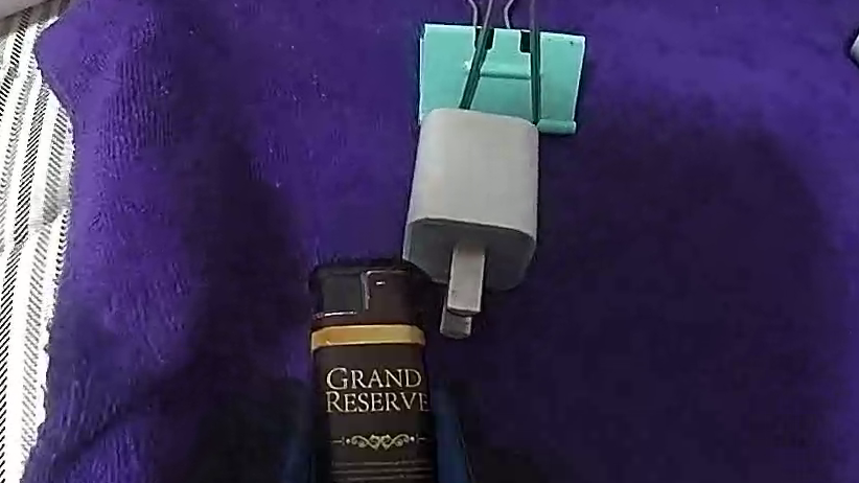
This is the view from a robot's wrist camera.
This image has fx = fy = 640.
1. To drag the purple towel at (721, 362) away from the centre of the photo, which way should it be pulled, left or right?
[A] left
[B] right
B
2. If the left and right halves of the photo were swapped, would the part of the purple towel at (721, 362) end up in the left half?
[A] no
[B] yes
B
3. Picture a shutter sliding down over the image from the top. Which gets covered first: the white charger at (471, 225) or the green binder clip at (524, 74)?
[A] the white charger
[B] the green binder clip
B
